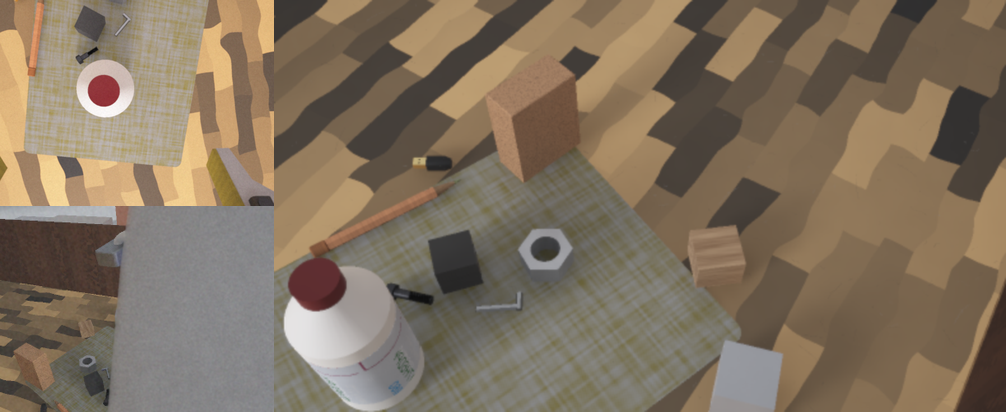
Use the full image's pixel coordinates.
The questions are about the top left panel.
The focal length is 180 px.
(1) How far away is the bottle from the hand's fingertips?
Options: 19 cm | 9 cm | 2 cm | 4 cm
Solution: 9 cm
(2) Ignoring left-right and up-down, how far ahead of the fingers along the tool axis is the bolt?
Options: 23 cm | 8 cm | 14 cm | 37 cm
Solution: 23 cm
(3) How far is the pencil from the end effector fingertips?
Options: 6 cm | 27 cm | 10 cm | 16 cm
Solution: 27 cm
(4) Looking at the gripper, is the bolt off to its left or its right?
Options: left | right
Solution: left
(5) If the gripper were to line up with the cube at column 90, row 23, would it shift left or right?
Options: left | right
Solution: left
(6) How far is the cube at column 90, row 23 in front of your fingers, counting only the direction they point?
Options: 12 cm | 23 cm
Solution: 23 cm
